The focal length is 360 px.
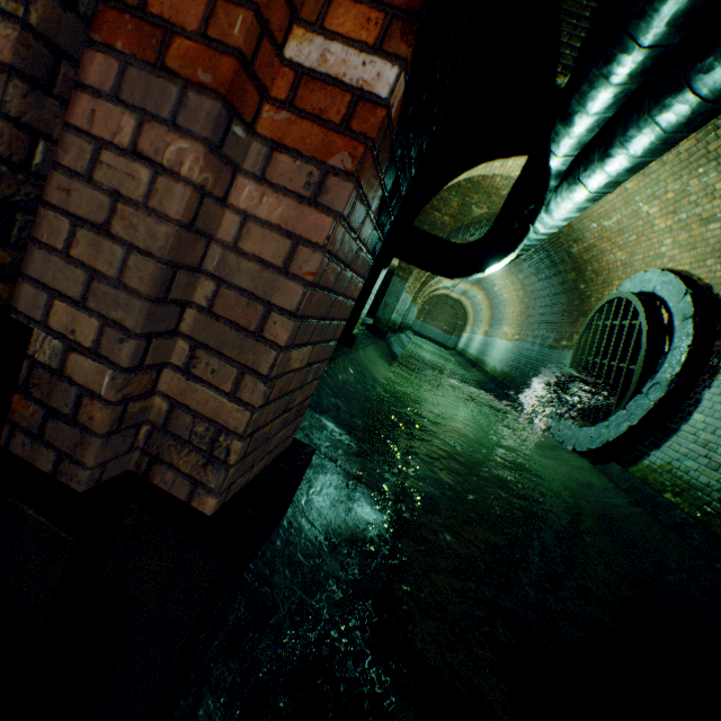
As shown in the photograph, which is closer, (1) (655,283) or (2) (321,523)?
(2) (321,523)

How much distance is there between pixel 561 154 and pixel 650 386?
3.50 meters

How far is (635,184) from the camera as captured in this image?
18.8 feet

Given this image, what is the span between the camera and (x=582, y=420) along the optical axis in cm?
678

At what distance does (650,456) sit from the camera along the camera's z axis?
195 inches

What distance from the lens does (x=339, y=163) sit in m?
0.90

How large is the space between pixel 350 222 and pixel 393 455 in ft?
8.94

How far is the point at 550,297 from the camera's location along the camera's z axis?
11391 millimetres

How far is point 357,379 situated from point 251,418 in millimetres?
4013

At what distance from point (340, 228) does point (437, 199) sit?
31.5 feet

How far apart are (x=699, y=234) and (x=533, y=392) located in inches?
222

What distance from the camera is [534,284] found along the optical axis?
12.6 meters

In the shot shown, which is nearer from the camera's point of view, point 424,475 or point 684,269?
point 424,475

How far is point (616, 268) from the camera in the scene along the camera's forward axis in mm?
7410

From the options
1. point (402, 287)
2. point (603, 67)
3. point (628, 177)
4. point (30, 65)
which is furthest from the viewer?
point (402, 287)

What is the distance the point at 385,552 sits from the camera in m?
2.01

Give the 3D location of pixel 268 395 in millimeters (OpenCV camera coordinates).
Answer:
(-266, 103, 1044)

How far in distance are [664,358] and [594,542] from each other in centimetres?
315

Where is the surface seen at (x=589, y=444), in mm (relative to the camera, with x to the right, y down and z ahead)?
(3746, 1371, 5891)

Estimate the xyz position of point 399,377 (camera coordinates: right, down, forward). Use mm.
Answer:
(815, 366, 7562)

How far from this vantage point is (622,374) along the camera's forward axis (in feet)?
19.0

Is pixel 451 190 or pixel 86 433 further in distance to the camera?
pixel 451 190

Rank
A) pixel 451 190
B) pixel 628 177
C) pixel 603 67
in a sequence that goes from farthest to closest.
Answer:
pixel 451 190
pixel 628 177
pixel 603 67
